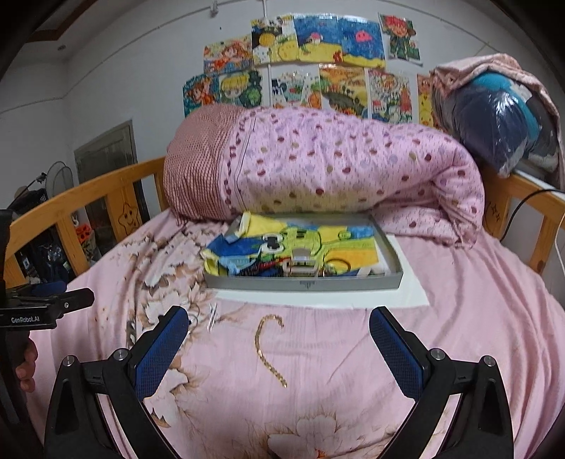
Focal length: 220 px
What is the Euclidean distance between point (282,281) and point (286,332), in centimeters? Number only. 8.7
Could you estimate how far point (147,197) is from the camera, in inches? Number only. 54.3
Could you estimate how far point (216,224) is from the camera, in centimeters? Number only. 62.2
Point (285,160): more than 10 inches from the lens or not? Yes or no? yes
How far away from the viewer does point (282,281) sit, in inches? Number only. 13.5
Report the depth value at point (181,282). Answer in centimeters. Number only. 38.7
